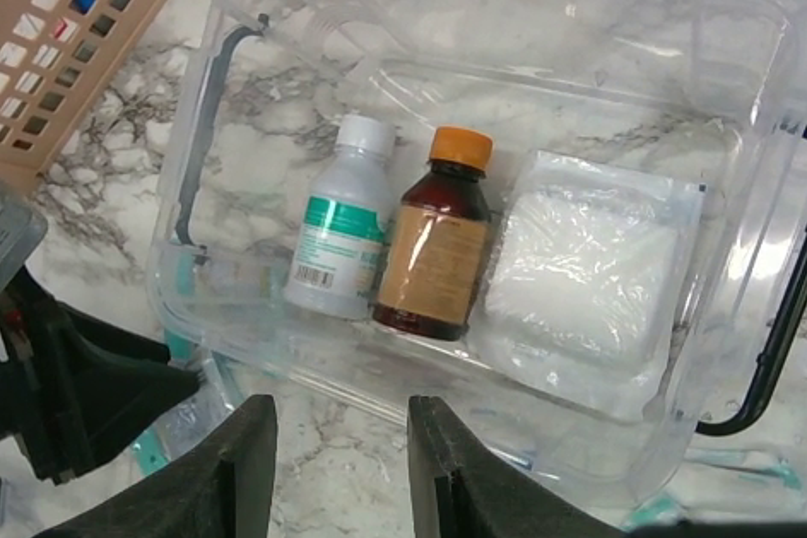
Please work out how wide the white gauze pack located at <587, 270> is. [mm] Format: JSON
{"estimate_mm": 85}
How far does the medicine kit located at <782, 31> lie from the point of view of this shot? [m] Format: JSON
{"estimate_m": 0.187}
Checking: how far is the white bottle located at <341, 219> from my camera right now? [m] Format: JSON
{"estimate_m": 0.329}
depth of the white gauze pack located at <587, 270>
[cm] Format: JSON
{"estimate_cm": 30.7}
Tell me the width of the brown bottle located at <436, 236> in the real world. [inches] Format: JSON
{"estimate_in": 1.8}
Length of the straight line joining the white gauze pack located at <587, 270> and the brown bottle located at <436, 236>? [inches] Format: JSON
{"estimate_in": 2.8}
